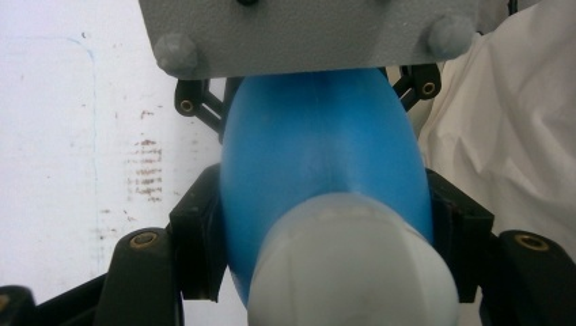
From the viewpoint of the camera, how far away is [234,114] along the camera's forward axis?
0.088 metres

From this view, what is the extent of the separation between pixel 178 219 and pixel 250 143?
2.7cm

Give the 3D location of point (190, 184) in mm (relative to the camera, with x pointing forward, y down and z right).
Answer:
(339, 24, -112)

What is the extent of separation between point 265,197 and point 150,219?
0.313 meters

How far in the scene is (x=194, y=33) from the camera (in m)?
0.067

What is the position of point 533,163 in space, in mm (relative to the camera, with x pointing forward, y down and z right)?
(341, 0, 286)

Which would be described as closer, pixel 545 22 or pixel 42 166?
pixel 42 166

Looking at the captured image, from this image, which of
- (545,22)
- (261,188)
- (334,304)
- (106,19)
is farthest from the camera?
(545,22)

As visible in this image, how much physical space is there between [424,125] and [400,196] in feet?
1.415

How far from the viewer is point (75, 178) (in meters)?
0.339

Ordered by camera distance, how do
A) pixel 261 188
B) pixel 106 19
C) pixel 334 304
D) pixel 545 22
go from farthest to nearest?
1. pixel 545 22
2. pixel 106 19
3. pixel 261 188
4. pixel 334 304

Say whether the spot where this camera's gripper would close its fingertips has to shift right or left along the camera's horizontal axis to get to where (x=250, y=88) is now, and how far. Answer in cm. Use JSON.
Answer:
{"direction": "left", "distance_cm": 2.0}

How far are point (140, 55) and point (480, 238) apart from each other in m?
0.367

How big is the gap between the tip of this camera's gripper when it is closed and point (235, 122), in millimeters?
42

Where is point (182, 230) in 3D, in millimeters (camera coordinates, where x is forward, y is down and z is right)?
(73, 17, -26)

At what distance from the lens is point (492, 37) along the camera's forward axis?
0.425 m

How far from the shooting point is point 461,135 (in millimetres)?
412

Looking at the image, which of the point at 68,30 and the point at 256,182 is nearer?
the point at 256,182

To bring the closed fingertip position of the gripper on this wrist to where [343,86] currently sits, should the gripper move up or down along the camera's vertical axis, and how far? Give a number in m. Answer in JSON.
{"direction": "up", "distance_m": 0.028}

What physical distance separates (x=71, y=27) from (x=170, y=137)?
167 millimetres

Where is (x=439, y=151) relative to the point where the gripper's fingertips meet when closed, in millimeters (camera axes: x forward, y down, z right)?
(314, -25, 210)

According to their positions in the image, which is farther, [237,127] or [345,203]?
[237,127]

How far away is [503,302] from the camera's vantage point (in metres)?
0.064

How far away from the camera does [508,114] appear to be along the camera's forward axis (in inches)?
14.60

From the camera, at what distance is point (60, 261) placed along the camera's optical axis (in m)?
0.342

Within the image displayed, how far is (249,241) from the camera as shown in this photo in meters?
0.076

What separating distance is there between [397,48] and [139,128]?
332 millimetres
